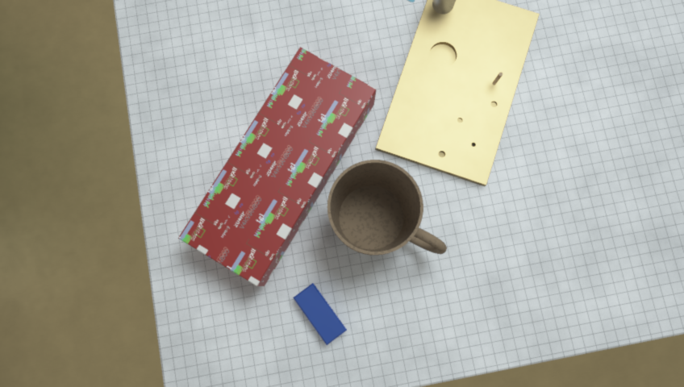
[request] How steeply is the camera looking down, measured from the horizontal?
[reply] roughly 80 degrees
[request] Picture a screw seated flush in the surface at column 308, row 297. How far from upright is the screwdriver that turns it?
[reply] roughly 0 degrees
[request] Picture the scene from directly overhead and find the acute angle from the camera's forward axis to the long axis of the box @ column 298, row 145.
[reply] roughly 33 degrees
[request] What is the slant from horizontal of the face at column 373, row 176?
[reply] roughly 84 degrees
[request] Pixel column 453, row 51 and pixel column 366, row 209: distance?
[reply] roughly 8.2 in
